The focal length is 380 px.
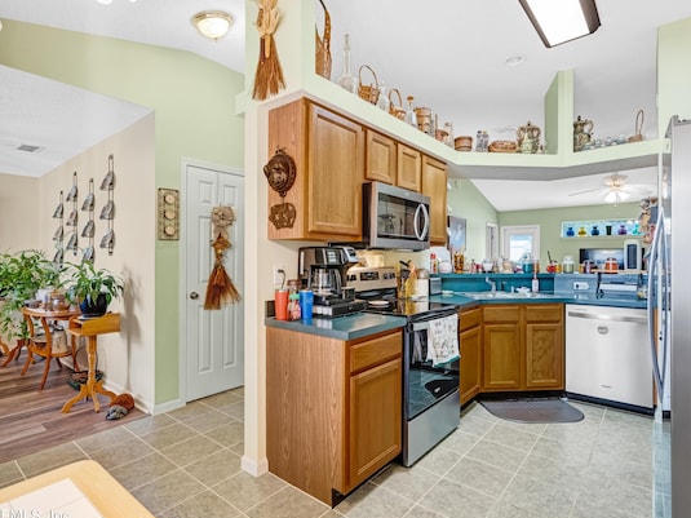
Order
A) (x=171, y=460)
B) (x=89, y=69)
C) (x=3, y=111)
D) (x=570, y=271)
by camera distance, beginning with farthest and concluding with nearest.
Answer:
(x=570, y=271), (x=3, y=111), (x=89, y=69), (x=171, y=460)

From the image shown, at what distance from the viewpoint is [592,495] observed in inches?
81.4

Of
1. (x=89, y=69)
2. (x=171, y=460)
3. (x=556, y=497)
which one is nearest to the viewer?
(x=556, y=497)

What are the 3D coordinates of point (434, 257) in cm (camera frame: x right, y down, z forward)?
(97, -1, 419)

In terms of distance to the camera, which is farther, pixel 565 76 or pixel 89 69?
pixel 565 76

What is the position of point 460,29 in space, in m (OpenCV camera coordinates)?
(0.83, -1.65, 2.81)

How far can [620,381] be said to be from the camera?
3233 mm

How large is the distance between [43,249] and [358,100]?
547 centimetres

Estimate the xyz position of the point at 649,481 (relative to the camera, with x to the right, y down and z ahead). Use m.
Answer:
(1.73, 1.27, 2.20)

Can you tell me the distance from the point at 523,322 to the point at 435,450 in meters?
1.53

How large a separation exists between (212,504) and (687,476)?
6.78ft

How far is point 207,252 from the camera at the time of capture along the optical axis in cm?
355

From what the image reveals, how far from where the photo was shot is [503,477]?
223cm

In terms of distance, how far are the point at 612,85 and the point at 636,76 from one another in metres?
0.21

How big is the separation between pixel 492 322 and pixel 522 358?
44 centimetres

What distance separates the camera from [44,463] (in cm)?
238

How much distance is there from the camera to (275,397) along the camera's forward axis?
2231 millimetres

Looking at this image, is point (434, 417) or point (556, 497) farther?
point (434, 417)

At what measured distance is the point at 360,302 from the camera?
8.33 feet

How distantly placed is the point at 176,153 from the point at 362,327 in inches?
92.9

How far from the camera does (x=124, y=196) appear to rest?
353cm

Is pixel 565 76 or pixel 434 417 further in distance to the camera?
pixel 565 76

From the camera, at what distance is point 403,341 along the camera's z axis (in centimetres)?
232
